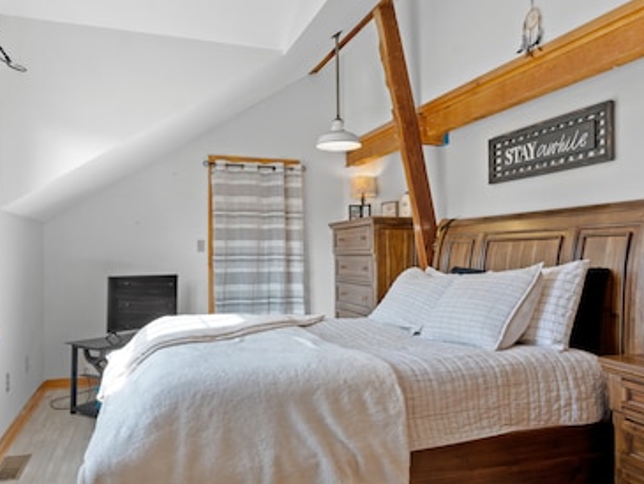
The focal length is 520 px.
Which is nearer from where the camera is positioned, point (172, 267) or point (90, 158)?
point (90, 158)

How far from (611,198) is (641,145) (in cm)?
28

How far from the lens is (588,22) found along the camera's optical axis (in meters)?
2.61

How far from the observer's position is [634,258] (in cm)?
235

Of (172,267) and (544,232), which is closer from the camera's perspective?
(544,232)

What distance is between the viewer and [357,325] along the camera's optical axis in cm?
286

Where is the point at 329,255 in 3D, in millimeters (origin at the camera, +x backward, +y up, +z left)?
(-5335, -139, -59)

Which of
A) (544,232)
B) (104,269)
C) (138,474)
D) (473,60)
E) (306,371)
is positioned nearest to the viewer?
(138,474)

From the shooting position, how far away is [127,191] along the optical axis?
4.69 meters

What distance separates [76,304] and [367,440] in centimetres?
363

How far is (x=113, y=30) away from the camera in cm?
326

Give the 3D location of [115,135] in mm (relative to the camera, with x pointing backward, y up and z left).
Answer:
(-3258, 678, 1322)

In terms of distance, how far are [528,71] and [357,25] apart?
156 cm

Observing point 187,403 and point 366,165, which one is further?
point 366,165

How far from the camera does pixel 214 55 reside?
11.4ft

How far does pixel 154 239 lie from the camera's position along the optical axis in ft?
15.7

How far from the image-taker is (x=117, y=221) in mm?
4650

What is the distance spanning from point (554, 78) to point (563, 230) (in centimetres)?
80

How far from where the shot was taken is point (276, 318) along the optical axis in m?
2.63

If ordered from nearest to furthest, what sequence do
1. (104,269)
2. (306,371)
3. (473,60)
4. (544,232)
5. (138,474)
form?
(138,474) → (306,371) → (544,232) → (473,60) → (104,269)

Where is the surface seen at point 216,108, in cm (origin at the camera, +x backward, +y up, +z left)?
(-408, 105, 85)

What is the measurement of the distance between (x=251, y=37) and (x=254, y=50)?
0.08m

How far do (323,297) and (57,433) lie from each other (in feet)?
9.10
